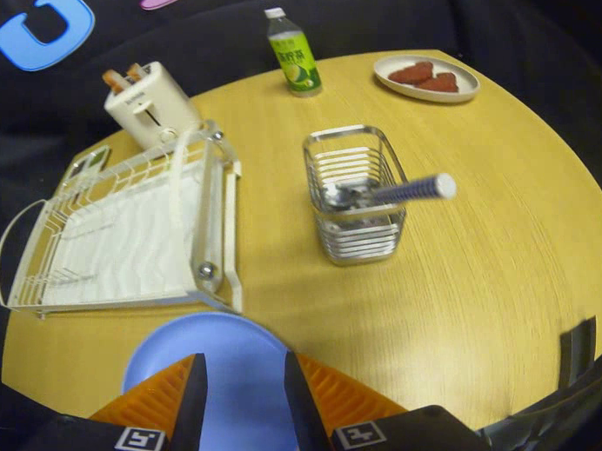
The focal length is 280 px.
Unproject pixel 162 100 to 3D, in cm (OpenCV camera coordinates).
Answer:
(-20.7, -23.6, 37.4)

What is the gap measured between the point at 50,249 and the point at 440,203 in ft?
2.06

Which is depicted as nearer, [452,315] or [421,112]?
[452,315]

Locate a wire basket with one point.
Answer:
(356, 192)

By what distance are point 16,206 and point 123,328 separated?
79.8 cm

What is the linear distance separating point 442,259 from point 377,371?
123 millimetres

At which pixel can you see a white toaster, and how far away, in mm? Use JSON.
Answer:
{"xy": [147, 105], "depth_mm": 354}

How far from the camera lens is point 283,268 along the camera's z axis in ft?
0.89

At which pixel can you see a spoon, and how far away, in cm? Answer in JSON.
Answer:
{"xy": [409, 189], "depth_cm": 14.2}

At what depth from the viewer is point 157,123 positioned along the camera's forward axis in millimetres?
398

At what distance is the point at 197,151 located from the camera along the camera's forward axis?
0.41m

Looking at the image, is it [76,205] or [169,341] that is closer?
[169,341]

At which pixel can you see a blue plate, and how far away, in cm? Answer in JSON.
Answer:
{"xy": [238, 340], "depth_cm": 22.4}

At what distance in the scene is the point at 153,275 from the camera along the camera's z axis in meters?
0.29

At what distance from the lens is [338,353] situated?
0.21 meters

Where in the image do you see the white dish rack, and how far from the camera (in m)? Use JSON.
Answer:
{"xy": [117, 227], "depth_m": 0.358}

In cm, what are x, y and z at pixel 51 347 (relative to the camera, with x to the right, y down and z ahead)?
(-36.5, 20.7, 26.4)

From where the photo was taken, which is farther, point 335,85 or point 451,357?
point 335,85

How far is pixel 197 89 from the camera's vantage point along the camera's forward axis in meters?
0.64

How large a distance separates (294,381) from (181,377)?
54mm

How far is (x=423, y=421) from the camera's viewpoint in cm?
6.4

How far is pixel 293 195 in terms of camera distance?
0.32m

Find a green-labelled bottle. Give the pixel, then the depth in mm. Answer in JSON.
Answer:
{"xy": [292, 53], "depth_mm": 374}
